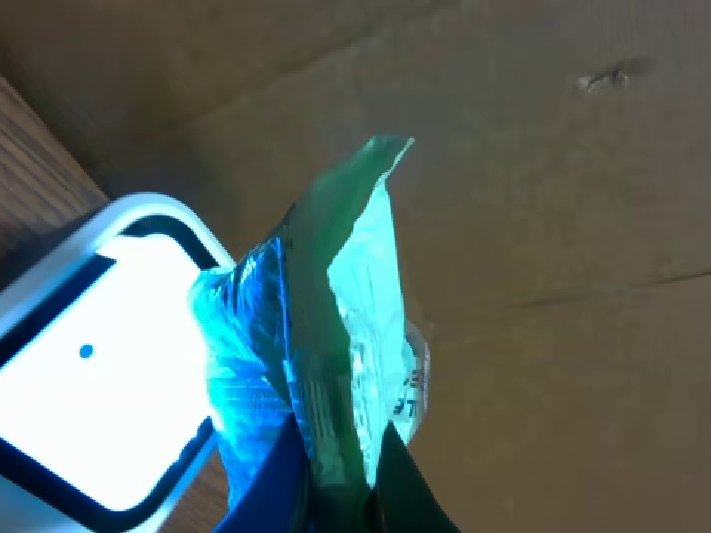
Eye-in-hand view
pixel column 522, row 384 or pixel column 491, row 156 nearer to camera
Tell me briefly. Pixel column 491, row 156 is closer.
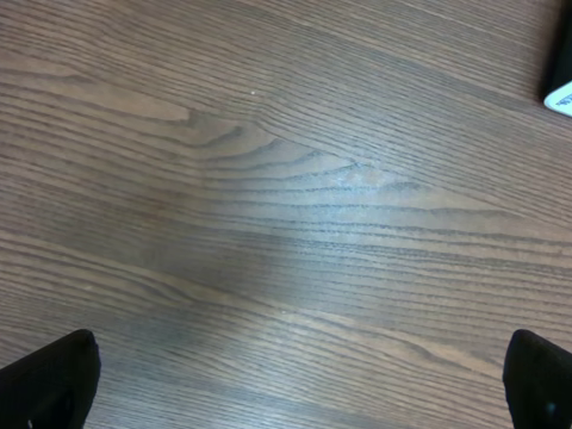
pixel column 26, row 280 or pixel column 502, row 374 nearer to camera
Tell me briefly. Pixel column 502, row 374 is closer.
